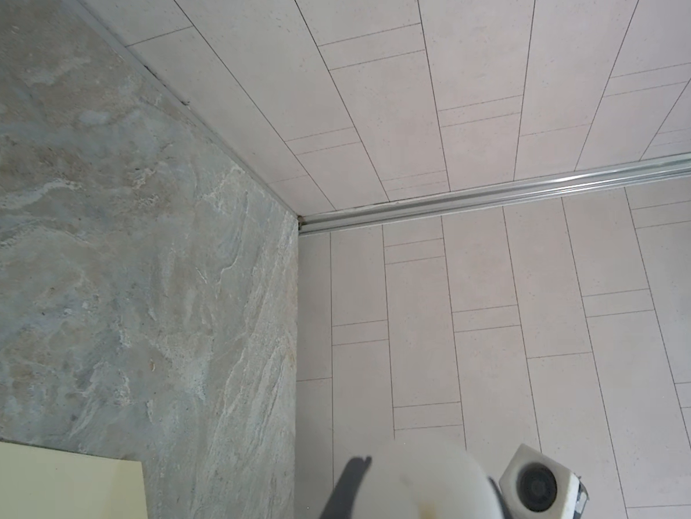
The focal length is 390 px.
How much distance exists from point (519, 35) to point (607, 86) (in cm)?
18.0

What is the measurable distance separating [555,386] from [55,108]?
77.4 cm

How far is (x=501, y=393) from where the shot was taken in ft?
2.264

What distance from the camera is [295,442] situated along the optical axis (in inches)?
31.19

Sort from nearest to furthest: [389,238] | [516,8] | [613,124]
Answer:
[516,8]
[613,124]
[389,238]

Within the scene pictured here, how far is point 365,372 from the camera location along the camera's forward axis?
788 mm

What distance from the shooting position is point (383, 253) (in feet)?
2.772

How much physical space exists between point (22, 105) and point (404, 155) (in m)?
0.494

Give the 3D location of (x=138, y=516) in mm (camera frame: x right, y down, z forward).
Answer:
(-195, 232, 415)

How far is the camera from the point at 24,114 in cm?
37.0

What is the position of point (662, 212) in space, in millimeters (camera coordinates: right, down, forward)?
(613, -84, 663)

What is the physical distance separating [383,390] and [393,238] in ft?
0.970

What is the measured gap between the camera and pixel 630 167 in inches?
26.91

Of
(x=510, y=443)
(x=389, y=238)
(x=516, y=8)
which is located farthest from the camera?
(x=389, y=238)

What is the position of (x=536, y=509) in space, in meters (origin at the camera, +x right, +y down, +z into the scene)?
(0.102, 0.124, 0.194)

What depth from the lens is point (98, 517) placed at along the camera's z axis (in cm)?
37.9

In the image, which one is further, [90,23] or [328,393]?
[328,393]

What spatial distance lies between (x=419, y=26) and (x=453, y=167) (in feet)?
1.026

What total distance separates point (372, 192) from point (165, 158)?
40.8 centimetres

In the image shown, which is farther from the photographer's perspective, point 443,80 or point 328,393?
point 328,393

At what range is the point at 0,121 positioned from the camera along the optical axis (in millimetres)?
352

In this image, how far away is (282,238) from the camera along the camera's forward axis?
2.536ft

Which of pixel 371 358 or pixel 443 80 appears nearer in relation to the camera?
pixel 443 80
